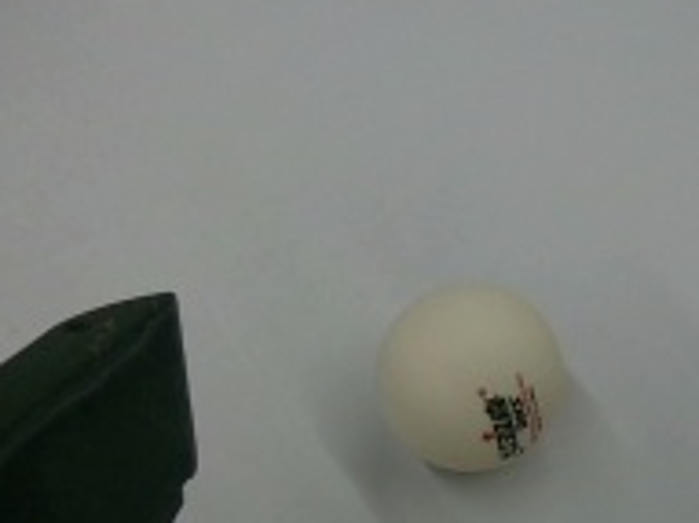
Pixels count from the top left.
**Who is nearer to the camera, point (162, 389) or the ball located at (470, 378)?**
point (162, 389)

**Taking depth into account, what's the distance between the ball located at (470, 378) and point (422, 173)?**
~87 mm

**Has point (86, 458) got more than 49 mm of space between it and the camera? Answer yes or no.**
yes

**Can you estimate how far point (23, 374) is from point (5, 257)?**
~146 mm

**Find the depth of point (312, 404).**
~187 mm

